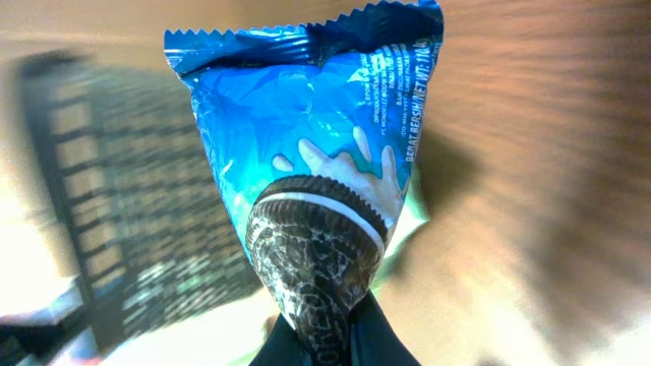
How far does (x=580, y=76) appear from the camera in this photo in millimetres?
111

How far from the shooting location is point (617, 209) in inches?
4.16

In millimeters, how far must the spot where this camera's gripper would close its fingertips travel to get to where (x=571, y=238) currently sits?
96

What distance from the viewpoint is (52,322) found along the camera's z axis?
303 mm

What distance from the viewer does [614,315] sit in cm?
11.0

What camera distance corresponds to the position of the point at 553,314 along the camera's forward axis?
0.13 metres

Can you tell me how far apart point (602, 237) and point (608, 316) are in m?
0.03

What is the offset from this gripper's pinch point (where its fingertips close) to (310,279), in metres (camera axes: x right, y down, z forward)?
(-0.002, -0.016, -0.032)

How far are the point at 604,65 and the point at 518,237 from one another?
0.231 feet

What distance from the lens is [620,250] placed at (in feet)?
0.35

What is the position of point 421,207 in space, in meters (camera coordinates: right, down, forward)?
(0.057, 0.015, 0.191)

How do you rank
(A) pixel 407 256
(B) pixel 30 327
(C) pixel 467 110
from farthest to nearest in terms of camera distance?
(B) pixel 30 327 → (A) pixel 407 256 → (C) pixel 467 110

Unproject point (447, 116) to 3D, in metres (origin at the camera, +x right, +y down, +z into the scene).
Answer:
(0.063, -0.033, 0.167)

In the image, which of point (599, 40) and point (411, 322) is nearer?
point (599, 40)

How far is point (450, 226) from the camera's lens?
17.4 centimetres

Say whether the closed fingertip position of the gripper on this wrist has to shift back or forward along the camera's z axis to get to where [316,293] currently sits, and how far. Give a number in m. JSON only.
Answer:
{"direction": "back", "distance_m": 0.033}

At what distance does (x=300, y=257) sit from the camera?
6.5 centimetres

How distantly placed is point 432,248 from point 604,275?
8.4 centimetres

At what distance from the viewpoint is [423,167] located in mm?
187

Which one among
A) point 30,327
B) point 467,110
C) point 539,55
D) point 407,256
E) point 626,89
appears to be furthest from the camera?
point 30,327

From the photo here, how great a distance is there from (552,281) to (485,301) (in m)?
0.04

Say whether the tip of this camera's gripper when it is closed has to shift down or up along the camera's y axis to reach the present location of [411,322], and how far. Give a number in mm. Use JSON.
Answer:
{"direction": "down", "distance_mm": 58}

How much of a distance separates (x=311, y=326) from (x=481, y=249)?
4.71 inches

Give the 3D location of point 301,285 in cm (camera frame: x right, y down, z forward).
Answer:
(-0.4, 2.0, 6.3)

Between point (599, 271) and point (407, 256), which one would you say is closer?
point (599, 271)

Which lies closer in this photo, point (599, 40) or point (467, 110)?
point (599, 40)
